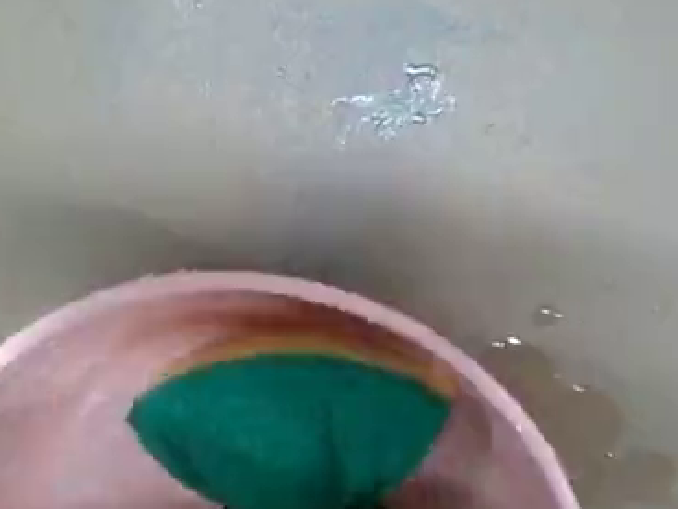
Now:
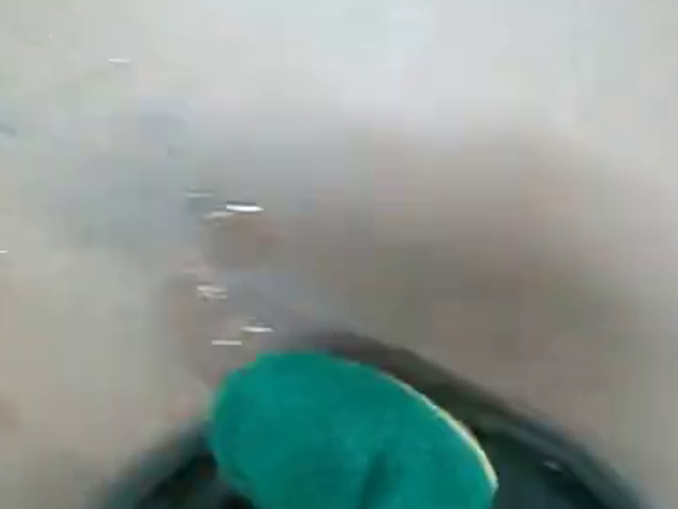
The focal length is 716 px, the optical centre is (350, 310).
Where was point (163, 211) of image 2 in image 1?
out of view
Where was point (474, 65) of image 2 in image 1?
out of view
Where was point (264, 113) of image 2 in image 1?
out of view
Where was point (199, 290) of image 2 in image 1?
out of view
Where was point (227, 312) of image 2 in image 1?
out of view
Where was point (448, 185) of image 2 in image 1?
out of view
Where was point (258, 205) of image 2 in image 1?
out of view
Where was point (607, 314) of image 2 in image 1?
out of view
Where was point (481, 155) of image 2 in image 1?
out of view
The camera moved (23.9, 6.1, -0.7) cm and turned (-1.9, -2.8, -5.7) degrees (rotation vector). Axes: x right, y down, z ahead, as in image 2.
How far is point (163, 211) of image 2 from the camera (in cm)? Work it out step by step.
Match in image 1: out of view, so can't triangulate
Estimated depth ≈ 17.5 cm
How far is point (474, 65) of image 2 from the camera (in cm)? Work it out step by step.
Match in image 1: out of view, so can't triangulate
Estimated depth ≈ 15.9 cm
